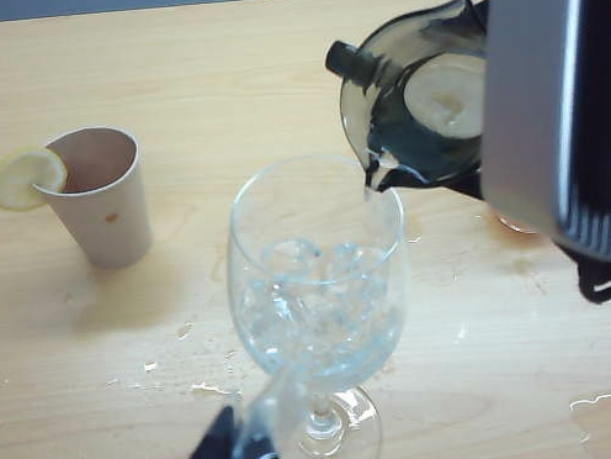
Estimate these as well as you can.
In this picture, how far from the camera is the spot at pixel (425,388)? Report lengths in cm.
37.5 centimeters, roughly.
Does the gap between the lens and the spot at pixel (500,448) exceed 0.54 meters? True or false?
false
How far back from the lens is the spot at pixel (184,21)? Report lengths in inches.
The depth is 27.9 inches.
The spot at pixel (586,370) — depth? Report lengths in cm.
The depth is 38.1 centimeters.
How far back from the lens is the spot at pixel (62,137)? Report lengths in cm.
Its depth is about 41.2 centimeters.
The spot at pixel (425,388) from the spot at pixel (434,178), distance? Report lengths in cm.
approx 21.0 centimeters
